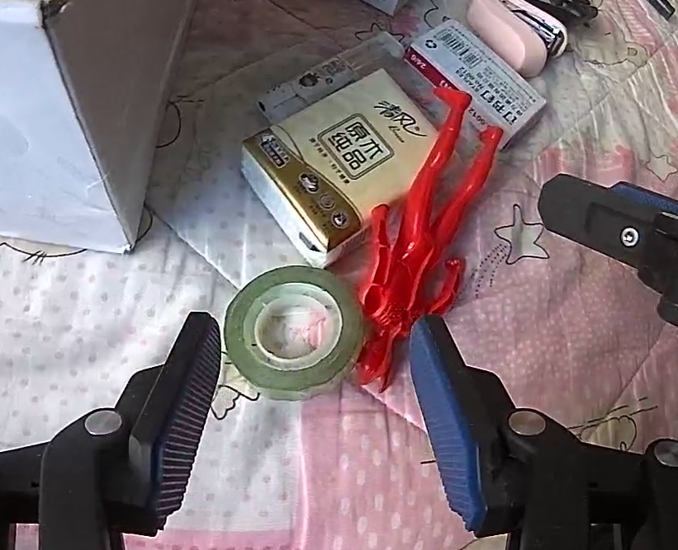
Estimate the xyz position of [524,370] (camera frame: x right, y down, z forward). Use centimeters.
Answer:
(7.8, 4.2, 20.1)

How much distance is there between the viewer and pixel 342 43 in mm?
238

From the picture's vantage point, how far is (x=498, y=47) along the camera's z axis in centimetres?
25.2

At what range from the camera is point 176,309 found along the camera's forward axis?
180mm

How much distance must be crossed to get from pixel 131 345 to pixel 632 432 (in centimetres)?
21.9

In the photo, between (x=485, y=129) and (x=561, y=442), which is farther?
(x=485, y=129)

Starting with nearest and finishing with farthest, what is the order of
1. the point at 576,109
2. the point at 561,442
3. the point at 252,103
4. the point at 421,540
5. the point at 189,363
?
the point at 561,442, the point at 189,363, the point at 421,540, the point at 252,103, the point at 576,109

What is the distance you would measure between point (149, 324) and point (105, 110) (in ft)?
0.28

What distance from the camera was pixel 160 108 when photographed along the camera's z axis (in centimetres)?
18.7

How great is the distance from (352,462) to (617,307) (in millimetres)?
147

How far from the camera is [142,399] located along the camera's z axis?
0.294 ft

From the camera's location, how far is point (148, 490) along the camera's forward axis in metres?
0.07

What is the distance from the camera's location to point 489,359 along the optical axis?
0.20 metres

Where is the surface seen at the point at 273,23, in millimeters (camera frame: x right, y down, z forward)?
(-33, -127, 233)

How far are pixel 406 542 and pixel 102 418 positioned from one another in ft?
0.44

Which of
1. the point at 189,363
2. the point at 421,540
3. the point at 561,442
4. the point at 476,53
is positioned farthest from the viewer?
the point at 476,53

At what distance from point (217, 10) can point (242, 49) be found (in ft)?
0.10

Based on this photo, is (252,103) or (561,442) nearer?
(561,442)

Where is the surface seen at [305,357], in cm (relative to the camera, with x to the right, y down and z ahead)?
(-1.1, 2.9, 17.4)

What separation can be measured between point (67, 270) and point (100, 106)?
88 mm

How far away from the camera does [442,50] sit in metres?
0.23

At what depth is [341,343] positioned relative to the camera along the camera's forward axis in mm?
170

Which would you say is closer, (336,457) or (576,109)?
(336,457)
